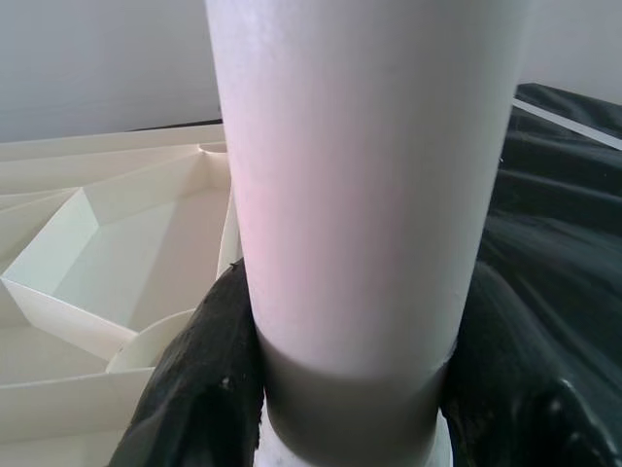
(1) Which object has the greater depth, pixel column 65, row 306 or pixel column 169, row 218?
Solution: pixel column 169, row 218
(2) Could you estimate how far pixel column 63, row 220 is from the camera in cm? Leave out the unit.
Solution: 26.2
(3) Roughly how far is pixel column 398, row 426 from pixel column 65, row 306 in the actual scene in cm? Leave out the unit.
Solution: 18.8
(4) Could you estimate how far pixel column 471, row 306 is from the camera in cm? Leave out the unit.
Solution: 6.6
